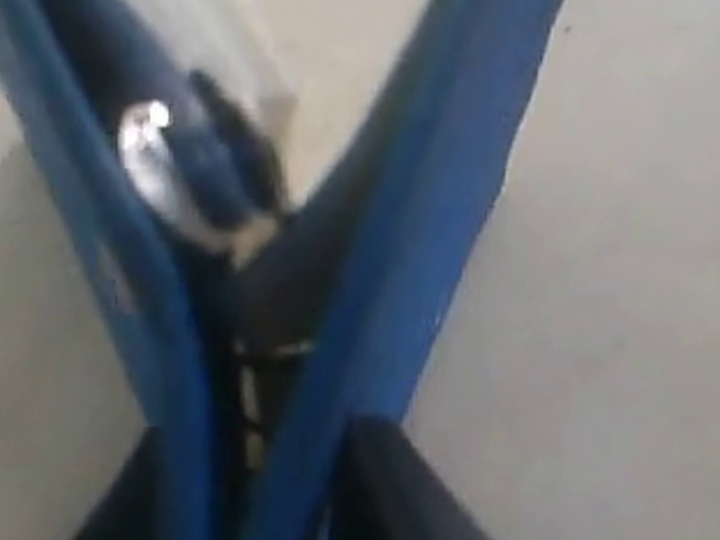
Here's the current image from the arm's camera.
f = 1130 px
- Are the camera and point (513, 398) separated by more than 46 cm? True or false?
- false
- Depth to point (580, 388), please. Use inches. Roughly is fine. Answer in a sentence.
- Point (580, 388) appears at a camera distance of 10 in.
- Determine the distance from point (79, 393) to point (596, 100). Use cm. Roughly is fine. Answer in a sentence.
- The segment joining point (79, 393) and point (596, 100) has a length of 14 cm.
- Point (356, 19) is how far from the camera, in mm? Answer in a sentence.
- The camera is separated from point (356, 19) by 293 mm.
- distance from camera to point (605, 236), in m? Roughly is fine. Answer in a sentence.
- Point (605, 236) sits 0.27 m from the camera.
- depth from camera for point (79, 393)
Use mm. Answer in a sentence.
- The estimated depth of point (79, 393) from the camera is 247 mm.
